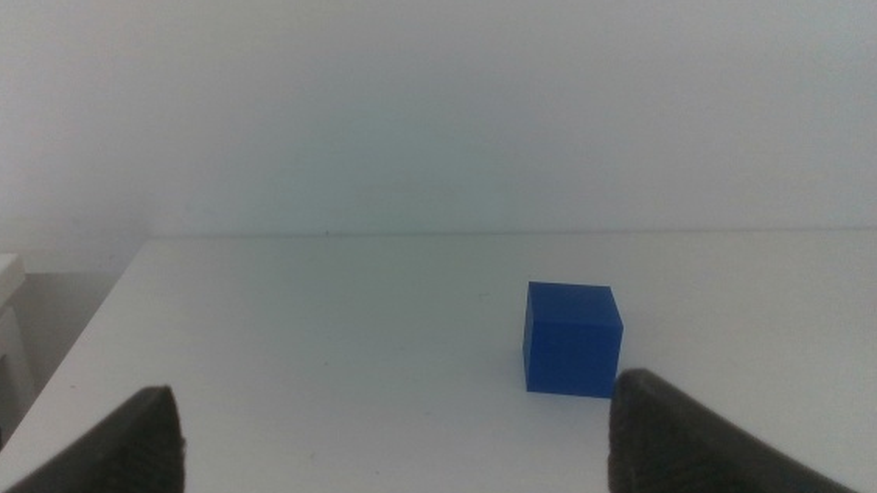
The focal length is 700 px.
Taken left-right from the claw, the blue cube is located eleven centimetres right.
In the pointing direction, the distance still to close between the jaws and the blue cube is twenty-six centimetres.
